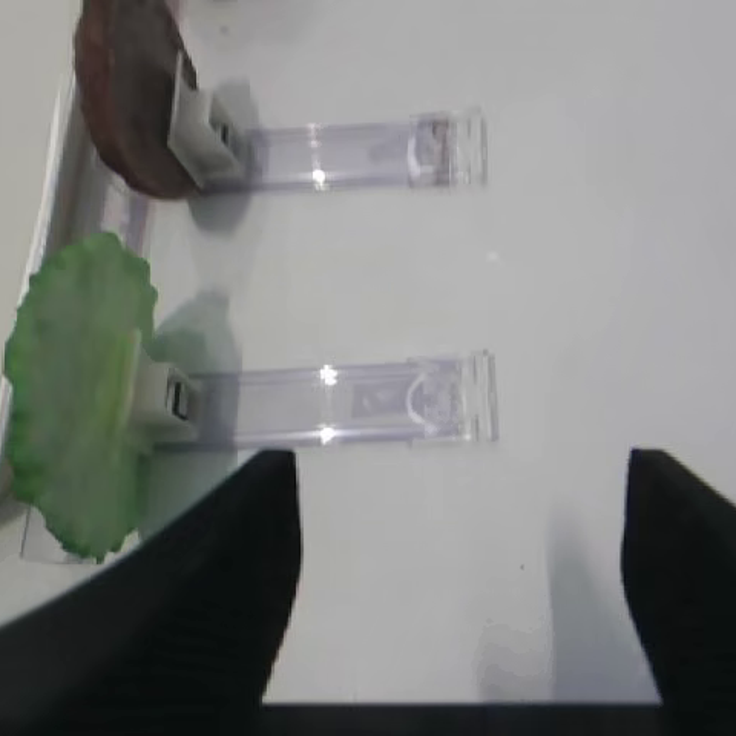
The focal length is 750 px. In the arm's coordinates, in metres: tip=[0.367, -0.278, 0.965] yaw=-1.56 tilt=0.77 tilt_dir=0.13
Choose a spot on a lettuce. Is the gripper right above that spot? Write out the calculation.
Lettuce: at (75, 385)
Spot straight below the gripper: (508, 586)
Error right in the picture: about -0.143 m
Error up in the picture: about 0.060 m
Picture right, in the arm's axes = (cos(yaw), sin(yaw)) = (cos(-1.56), sin(-1.56)) = (0.011, -1.000)
Picture up, in the arm's axes = (-sin(yaw), cos(yaw)) = (1.000, 0.011)
Move = error right * picture right + error up * picture up = -0.143 * (0.011, -1.000) + 0.060 * (1.000, 0.011) = (0.058, 0.144) m
Goal = tip + move = (0.367, -0.278) + (0.058, 0.144) = (0.425, -0.134) m
Distance to move = sqrt(0.058^2 + 0.144^2) = 0.155 m
Lined up (within 0.02 m)? 0.155 >= 0.02, so no
